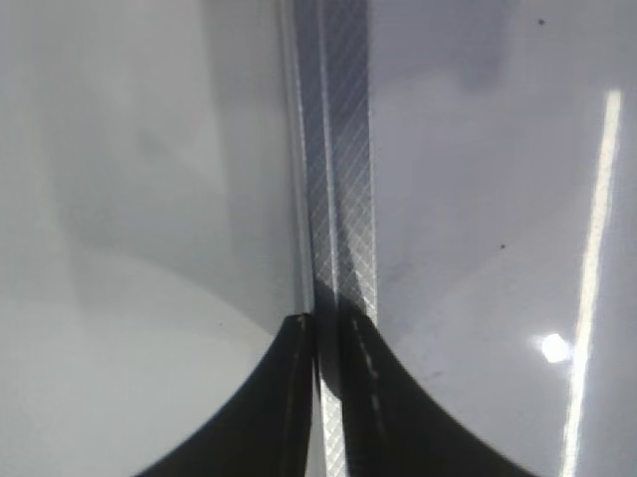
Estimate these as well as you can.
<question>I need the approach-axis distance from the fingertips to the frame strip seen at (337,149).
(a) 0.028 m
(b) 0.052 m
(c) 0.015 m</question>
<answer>c</answer>
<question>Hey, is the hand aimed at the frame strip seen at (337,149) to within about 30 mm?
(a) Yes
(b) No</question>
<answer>b</answer>
